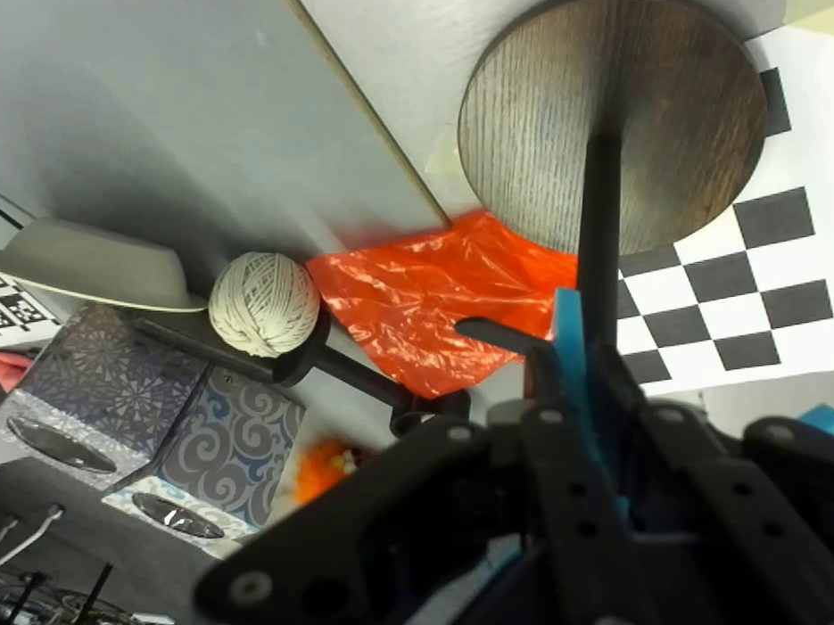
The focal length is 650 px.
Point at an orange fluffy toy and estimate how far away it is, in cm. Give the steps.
Position in the image: (332, 461)
Edge pixels: (295, 485), (350, 447)
Span in the image = √((350 − 295)² + (485 − 447)²) = 67 px
True span ≈ 7.0 cm
Distance = focal length × true span / span in the image = 650 × 7.0 / 67 = 67.9 cm
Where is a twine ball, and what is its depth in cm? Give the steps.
Position in the image: (264, 302)
Edge pixels: (216, 283), (314, 324)
Span in the image = √((314 − 216)² + (324 − 283)²) = 106 px
True span ≈ 7.6 cm
Distance = focal length × true span / span in the image = 650 × 7.6 / 106 = 46.6 cm
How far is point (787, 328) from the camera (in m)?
0.458
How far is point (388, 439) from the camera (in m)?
0.678
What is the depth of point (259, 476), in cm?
60.8
